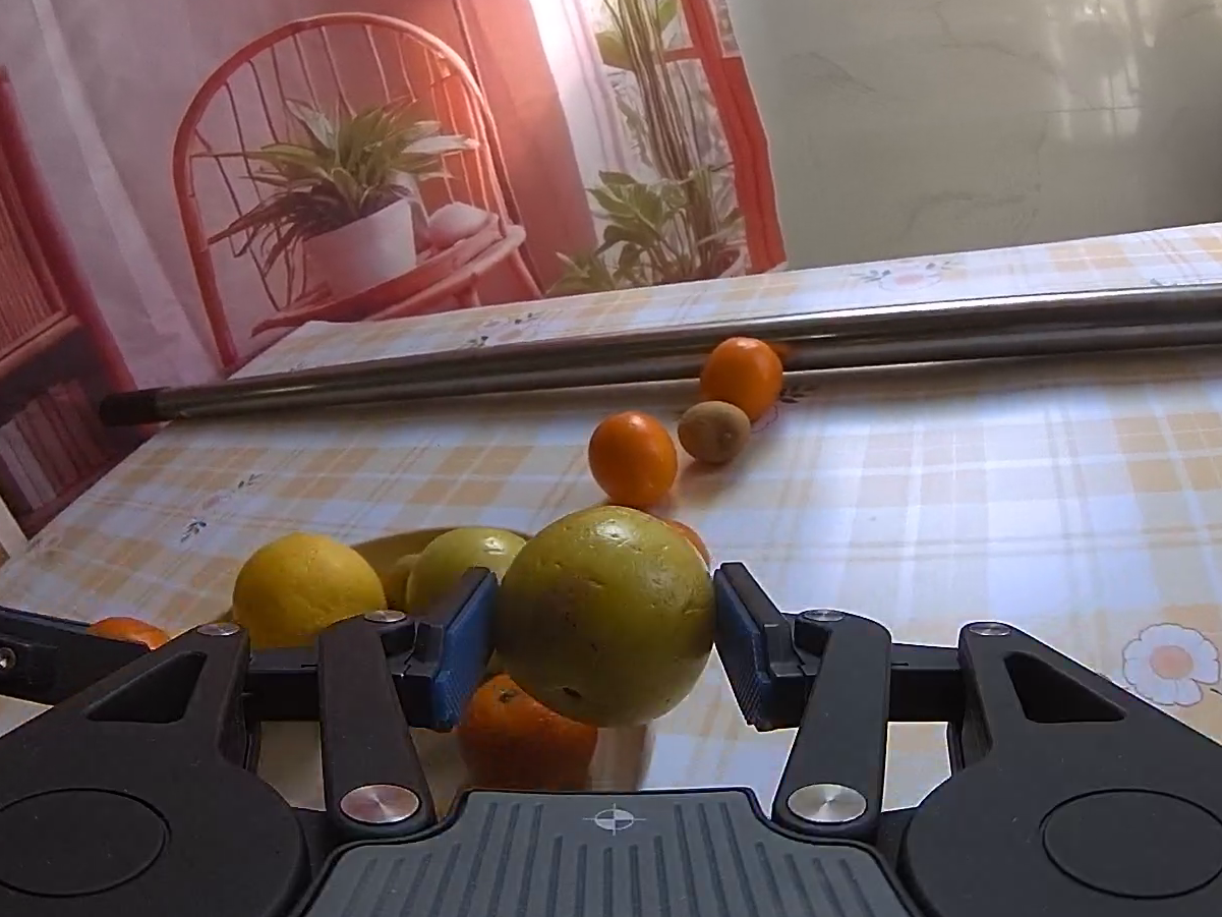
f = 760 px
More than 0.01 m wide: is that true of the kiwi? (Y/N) Y
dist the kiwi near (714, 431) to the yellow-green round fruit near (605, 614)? Roughly 0.194 m in a straight line.
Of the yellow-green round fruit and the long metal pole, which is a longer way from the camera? Probably the long metal pole.
